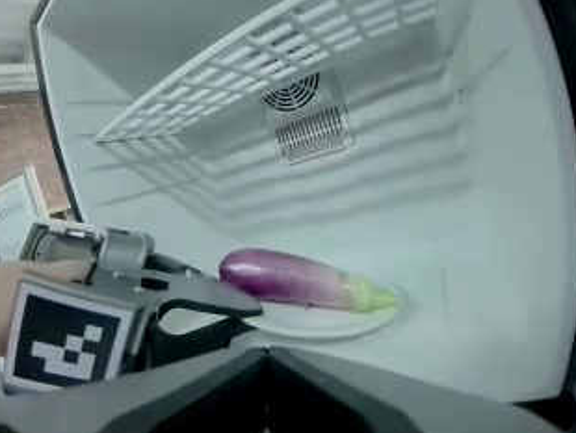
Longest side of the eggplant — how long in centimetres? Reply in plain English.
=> My estimate is 17.0 cm.
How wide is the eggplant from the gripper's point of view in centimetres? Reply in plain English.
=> Somewhere near 4.3 cm.
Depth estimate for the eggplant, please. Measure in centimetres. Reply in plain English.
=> Estimated at 24.6 cm.
